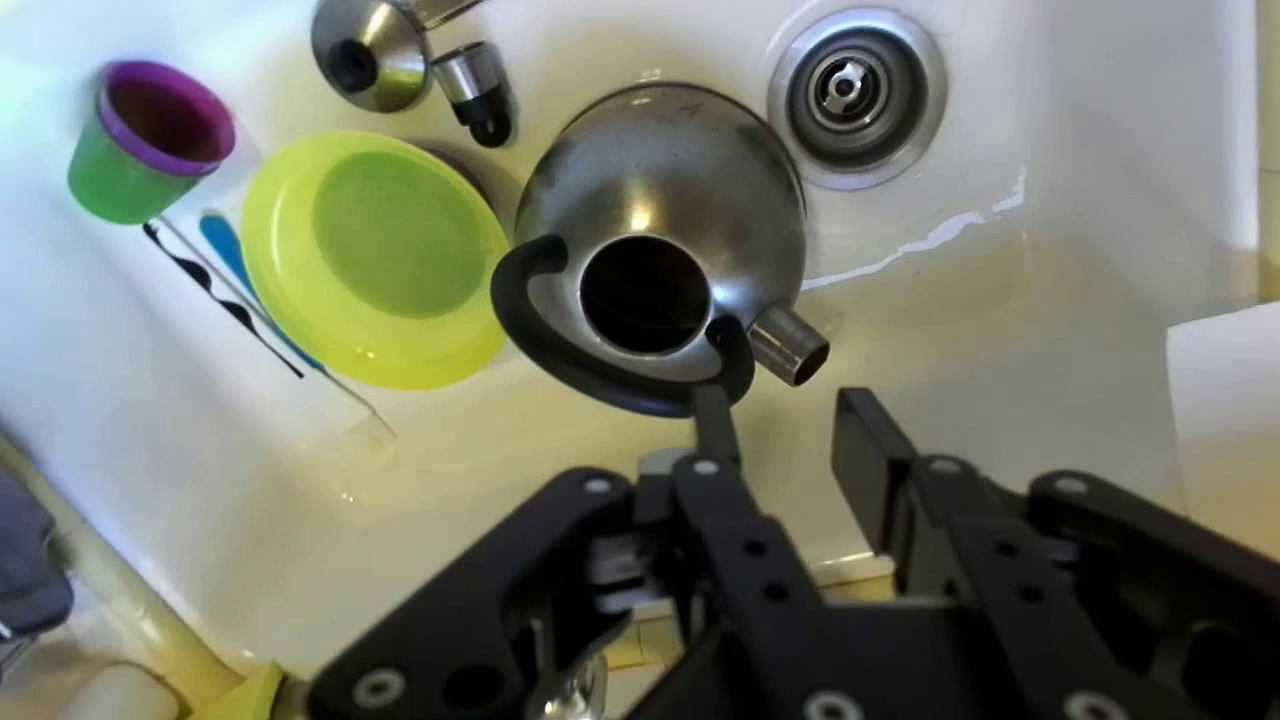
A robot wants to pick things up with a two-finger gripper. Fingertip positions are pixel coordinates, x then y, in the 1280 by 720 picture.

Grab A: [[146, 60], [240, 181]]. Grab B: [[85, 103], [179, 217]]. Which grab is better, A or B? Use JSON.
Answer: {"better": "B", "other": "slips"}

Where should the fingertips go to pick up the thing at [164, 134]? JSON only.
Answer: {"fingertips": [[91, 97], [172, 220]]}

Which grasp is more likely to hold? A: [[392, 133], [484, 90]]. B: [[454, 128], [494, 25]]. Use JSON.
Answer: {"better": "B", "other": "finger_hits_object"}

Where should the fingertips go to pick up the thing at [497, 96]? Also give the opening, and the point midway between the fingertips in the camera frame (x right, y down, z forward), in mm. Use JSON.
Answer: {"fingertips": [[447, 109], [520, 82]], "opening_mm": 54, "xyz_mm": [-106, -175, 480]}

